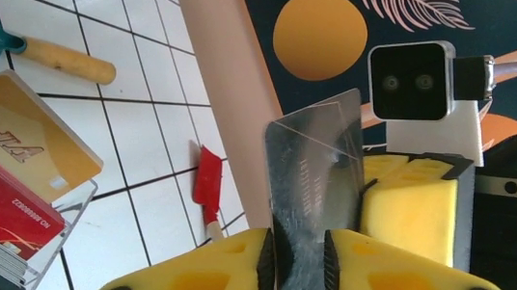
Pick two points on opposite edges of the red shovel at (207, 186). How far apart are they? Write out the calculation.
Actual size ≈ 12.4 cm
Endpoints: (207, 149), (207, 234)
Apparent size = 234 - 149 = 85 px
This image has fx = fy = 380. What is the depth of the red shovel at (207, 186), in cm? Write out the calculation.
Distance = focal length × actual size / apparent size = 380 × 12.4 / 85 = 55.4 cm
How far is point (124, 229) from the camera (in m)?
0.375
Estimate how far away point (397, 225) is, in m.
0.128
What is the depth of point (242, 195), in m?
0.723
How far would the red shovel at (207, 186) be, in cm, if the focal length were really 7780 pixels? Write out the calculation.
Distance = focal length × actual size / apparent size = 7780 × 12.4 / 85 = 1135.0 cm
